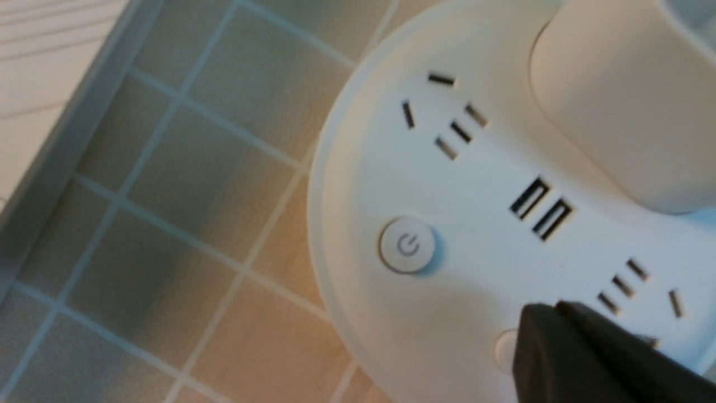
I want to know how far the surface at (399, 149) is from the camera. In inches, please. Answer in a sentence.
In camera coordinates, the surface at (399, 149) has a depth of 5.6 in.

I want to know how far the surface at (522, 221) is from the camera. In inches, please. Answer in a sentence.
In camera coordinates, the surface at (522, 221) has a depth of 5.6 in.

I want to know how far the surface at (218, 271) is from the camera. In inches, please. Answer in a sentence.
In camera coordinates, the surface at (218, 271) has a depth of 6.5 in.

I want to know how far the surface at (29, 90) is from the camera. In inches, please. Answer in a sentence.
In camera coordinates, the surface at (29, 90) has a depth of 5.1 in.

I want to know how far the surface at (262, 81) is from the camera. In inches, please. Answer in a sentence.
In camera coordinates, the surface at (262, 81) has a depth of 6.7 in.

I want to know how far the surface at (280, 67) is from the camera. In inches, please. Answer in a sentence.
In camera coordinates, the surface at (280, 67) has a depth of 6.7 in.

